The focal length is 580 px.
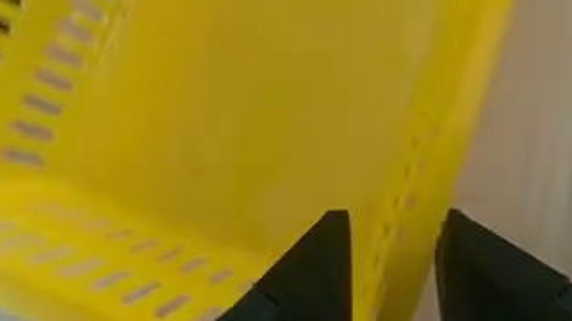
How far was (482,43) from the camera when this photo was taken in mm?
94

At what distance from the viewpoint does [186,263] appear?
0.139 meters

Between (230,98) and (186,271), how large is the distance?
0.164 ft

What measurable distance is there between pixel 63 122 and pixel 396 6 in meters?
0.097

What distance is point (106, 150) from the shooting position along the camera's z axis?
169mm

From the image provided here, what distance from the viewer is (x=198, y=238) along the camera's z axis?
15.5 cm

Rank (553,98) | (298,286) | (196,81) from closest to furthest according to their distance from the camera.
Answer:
(298,286) → (553,98) → (196,81)

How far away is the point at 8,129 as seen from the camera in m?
0.152

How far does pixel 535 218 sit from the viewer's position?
0.127 metres

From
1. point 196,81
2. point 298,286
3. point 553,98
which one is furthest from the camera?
point 196,81

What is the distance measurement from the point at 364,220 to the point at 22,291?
2.95 inches

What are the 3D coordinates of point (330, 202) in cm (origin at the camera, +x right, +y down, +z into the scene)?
(1.2, 1.1, 14.6)

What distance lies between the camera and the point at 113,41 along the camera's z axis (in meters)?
0.173

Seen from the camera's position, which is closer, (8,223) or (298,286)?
(298,286)

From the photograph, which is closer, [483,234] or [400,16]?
[483,234]

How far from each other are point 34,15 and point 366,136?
90 millimetres

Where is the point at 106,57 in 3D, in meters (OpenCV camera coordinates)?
(-0.052, -0.030, 0.172)

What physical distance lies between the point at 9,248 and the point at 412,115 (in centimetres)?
9.2

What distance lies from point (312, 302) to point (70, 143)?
0.120m

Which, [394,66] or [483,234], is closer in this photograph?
[483,234]

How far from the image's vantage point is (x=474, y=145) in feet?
0.443

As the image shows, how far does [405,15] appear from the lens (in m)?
0.148

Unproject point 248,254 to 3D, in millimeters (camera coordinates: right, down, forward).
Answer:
(-9, 24, 150)
